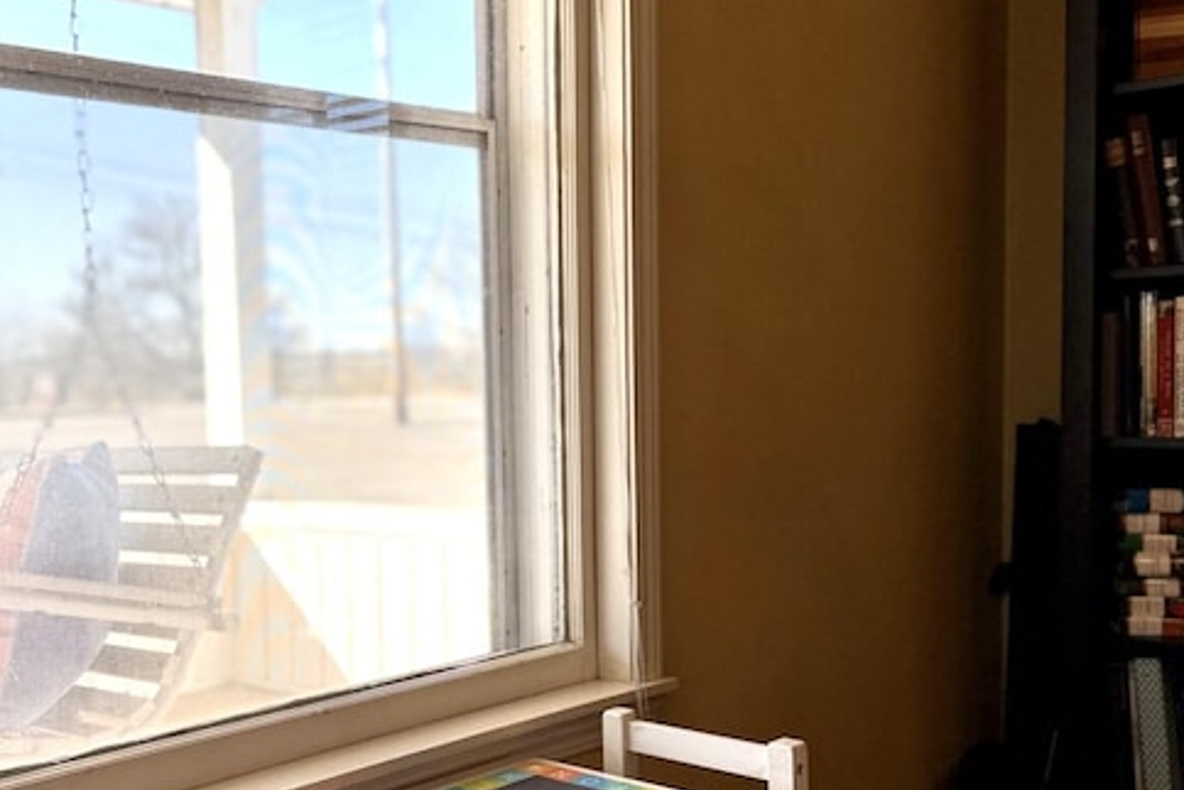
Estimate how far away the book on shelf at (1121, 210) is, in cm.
292.4
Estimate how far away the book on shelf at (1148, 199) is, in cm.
290.4
